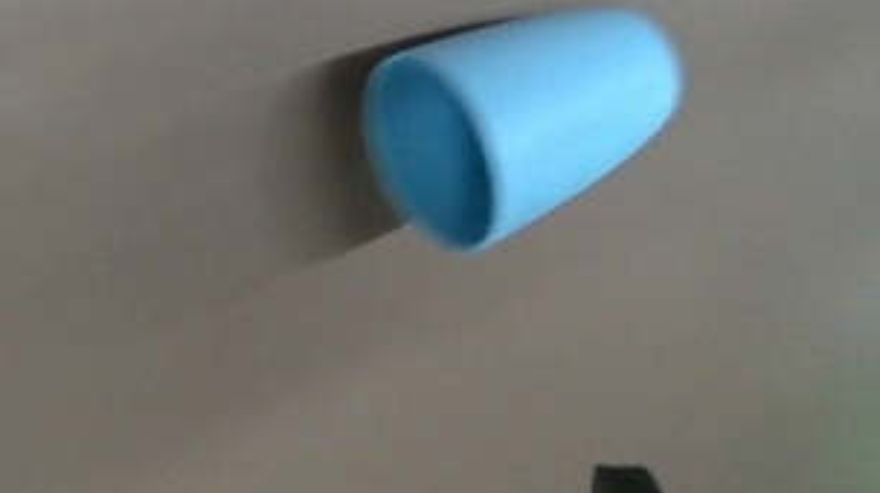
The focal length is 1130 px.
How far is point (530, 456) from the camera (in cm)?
52.5
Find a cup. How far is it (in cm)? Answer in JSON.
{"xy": [500, 120], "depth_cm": 37.8}
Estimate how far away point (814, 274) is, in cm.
59.2
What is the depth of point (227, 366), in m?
0.44
